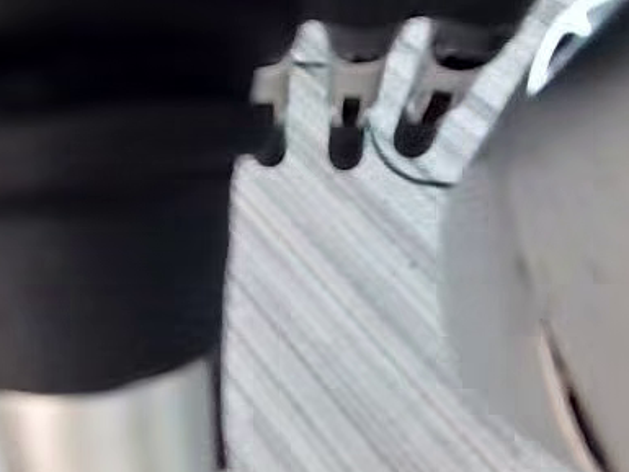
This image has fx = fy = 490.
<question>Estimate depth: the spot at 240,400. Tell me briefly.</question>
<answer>Around 65.5 cm.</answer>
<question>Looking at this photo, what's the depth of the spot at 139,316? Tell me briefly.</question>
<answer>Maybe 5.8 cm.</answer>
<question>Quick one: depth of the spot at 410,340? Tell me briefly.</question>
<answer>I'd estimate 59.0 cm.</answer>
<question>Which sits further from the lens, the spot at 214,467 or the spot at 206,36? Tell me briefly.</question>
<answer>Looks like the spot at 214,467.</answer>
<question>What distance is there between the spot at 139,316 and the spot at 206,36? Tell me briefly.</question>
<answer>Somewhere around 3.2 cm.</answer>
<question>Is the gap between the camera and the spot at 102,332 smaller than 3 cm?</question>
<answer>no</answer>
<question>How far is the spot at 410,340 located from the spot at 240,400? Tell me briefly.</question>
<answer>I get 24.8 cm.</answer>
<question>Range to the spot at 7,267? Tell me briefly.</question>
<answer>It's about 5.0 cm away.</answer>
